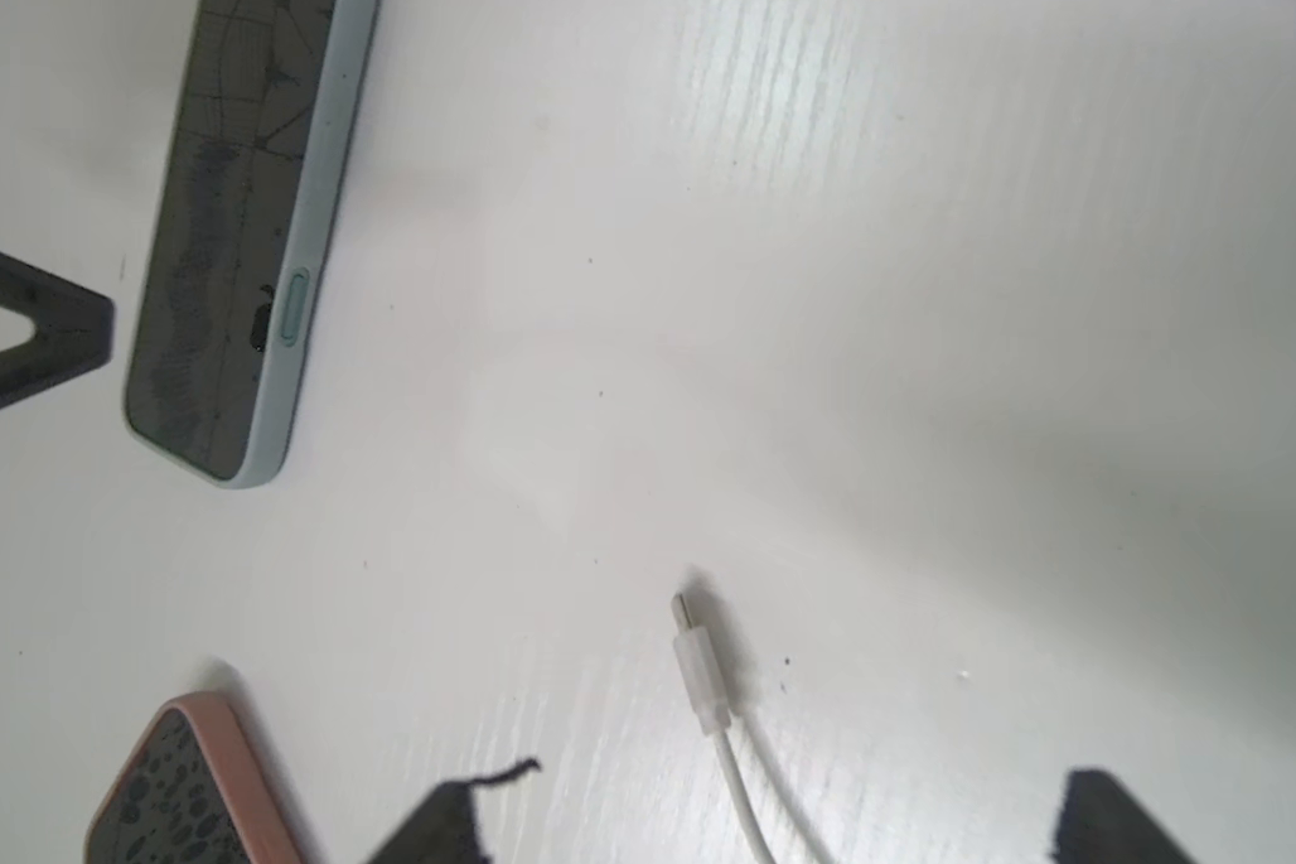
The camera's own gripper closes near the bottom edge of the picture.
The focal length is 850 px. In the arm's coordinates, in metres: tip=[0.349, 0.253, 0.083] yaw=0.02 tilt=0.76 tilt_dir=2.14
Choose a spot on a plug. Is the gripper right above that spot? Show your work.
Plug: pixel (699, 662)
Spot straight below the gripper: (935, 708)
Error right in the image ≈ -0.047 m
Error up in the image ≈ 0.005 m
Image right, in the arm's axes = (cos(yaw), sin(yaw)) = (cos(0.02), sin(0.02)) = (1.000, 0.020)
Image up, in the arm's axes = (-sin(yaw), cos(yaw)) = (-0.020, 1.000)
Move = error right · image right + error up · image up = -0.047 · (1.000, 0.020) + 0.005 · (-0.020, 1.000) = (-0.047, 0.004) m
Goal = tip + move = (0.349, 0.253) + (-0.047, 0.004) = (0.302, 0.257) m
Length of the move = √((-0.047)² + 0.004²) = 0.047 m
Lined up (within 0.02 m)? 0.047 ≥ 0.02, so no
